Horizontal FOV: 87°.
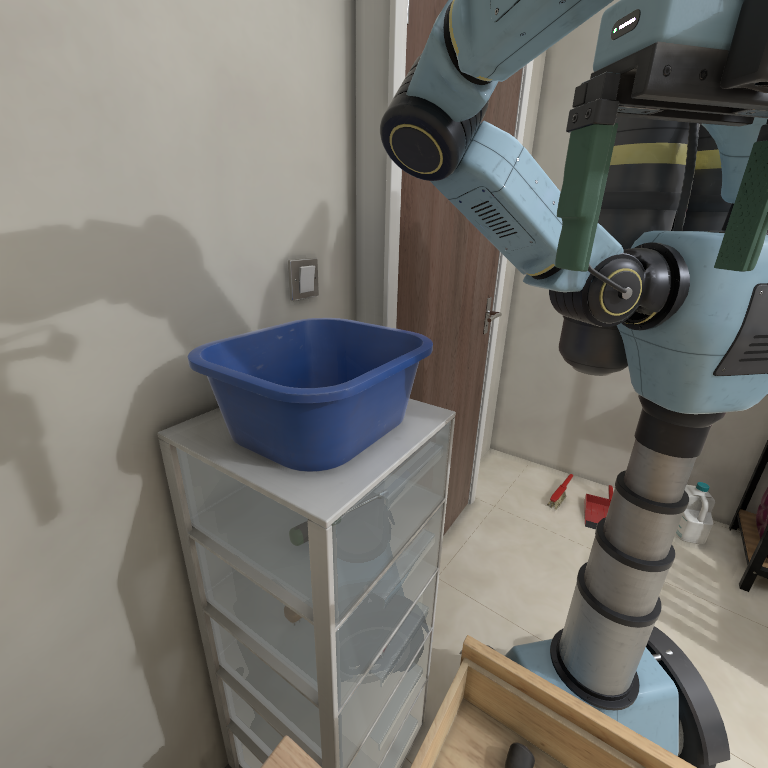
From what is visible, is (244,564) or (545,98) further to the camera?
(545,98)

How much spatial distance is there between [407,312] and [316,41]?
0.61m

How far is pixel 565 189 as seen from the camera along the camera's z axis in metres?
0.23

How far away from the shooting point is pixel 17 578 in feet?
1.92

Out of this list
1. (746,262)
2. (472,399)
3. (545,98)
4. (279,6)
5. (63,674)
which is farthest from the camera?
(545,98)

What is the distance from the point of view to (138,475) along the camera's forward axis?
702 millimetres

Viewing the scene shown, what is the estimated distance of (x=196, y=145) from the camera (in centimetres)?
65.5

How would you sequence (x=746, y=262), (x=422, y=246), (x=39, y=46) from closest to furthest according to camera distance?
1. (x=746, y=262)
2. (x=39, y=46)
3. (x=422, y=246)

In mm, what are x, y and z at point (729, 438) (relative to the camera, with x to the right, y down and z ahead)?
(1620, 255, 1907)

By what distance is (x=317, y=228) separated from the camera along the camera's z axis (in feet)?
3.01

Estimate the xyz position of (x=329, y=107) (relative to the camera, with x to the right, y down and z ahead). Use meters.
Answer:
(-0.116, -0.589, 0.866)

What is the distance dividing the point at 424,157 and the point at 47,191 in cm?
47.6

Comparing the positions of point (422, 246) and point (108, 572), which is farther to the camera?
point (422, 246)

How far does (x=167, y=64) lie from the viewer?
23.38 inches

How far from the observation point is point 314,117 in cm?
83.9

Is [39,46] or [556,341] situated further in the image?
[556,341]

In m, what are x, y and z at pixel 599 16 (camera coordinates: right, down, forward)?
(0.906, -1.545, 1.710)

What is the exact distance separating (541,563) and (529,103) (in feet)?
6.68

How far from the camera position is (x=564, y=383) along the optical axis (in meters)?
2.25

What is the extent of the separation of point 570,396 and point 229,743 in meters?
2.06

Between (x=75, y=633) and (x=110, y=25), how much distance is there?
35.64 inches

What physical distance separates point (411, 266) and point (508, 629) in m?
1.32

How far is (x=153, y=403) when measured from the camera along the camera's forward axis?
0.69 metres
